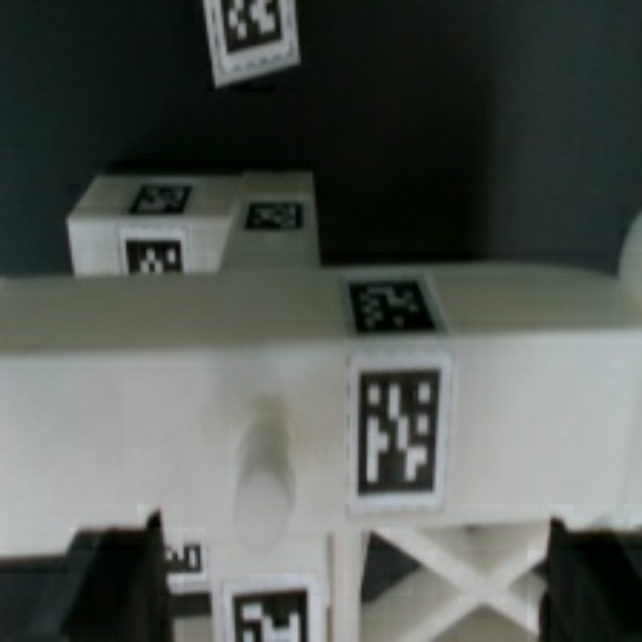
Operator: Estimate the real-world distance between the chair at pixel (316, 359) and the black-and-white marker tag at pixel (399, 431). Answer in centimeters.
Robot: My estimate is 2.3 centimeters.
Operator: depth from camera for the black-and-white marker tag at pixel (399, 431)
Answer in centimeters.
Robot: I'd say 11.0 centimeters.
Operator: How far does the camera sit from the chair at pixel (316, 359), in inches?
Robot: About 4.1 inches.
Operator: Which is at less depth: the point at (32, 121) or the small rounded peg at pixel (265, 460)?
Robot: The nearer one is the small rounded peg at pixel (265, 460).
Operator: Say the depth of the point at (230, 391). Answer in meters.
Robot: It's about 0.104 meters away.
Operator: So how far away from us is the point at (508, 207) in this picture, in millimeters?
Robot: The point at (508, 207) sits about 207 millimeters away.
